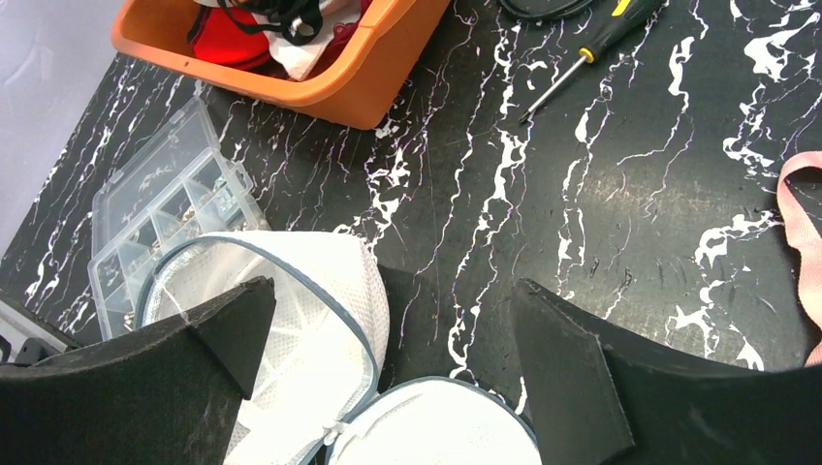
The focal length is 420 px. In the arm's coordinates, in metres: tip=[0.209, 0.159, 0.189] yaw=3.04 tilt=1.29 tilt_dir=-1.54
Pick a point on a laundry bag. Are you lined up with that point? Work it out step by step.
Laundry bag: at (435, 421)
Spot straight below the gripper: (501, 346)
Offset right in the picture ≈ -0.046 m
Offset up in the picture ≈ -0.050 m
Picture right, in the arm's axes = (cos(yaw), sin(yaw)) = (cos(3.04), sin(3.04)) = (-0.995, 0.101)
Picture up, in the arm's axes = (-sin(yaw), cos(yaw)) = (-0.101, -0.995)
Move = offset right × picture right + offset up × picture up = -0.046 × (-0.995, 0.101) + (-0.050) × (-0.101, -0.995) = (0.051, 0.045) m
Target = tip + move = (0.209, 0.159) + (0.051, 0.045) = (0.260, 0.204) m
Length of the move = √(0.051² + 0.045²) = 0.068 m
Lined up (within 0.02 m)? 0.068 ≥ 0.02, so no
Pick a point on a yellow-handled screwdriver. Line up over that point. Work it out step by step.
Yellow-handled screwdriver: at (620, 28)
Spot straight below the gripper: (501, 346)
Offset right in the picture ≈ 0.121 m
Offset up in the picture ≈ 0.237 m
Picture right, in the arm's axes = (cos(yaw), sin(yaw)) = (cos(3.04), sin(3.04)) = (-0.995, 0.101)
Picture up, in the arm's axes = (-sin(yaw), cos(yaw)) = (-0.101, -0.995)
Move = offset right × picture right + offset up × picture up = 0.121 × (-0.995, 0.101) + 0.237 × (-0.101, -0.995) = (-0.144, -0.224) m
Target = tip + move = (0.209, 0.159) + (-0.144, -0.224) = (0.065, -0.065) m
Length of the move = √((-0.144)² + (-0.224)²) = 0.266 m
Lined up to begin with (within 0.02 m)? 0.266 ≥ 0.02, so no
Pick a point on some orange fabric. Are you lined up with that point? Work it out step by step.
Orange fabric: at (800, 230)
Spot straight below the gripper: (501, 346)
Offset right in the picture ≈ 0.187 m
Offset up in the picture ≈ 0.056 m
Picture right, in the arm's axes = (cos(yaw), sin(yaw)) = (cos(3.04), sin(3.04)) = (-0.995, 0.101)
Picture up, in the arm's axes = (-sin(yaw), cos(yaw)) = (-0.101, -0.995)
Move = offset right × picture right + offset up × picture up = 0.187 × (-0.995, 0.101) + 0.056 × (-0.101, -0.995) = (-0.192, -0.037) m
Target = tip + move = (0.209, 0.159) + (-0.192, -0.037) = (0.017, 0.122) m
Length of the move = √((-0.192)² + (-0.037)²) = 0.196 m
Lined up (within 0.02 m)? 0.196 ≥ 0.02, so no
